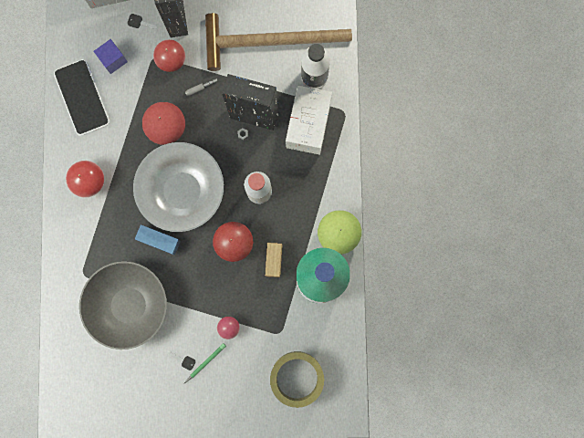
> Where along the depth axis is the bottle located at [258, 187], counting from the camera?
1.42 meters
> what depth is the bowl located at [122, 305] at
1.52 meters
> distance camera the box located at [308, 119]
1.50 meters
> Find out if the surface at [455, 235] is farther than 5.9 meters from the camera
no
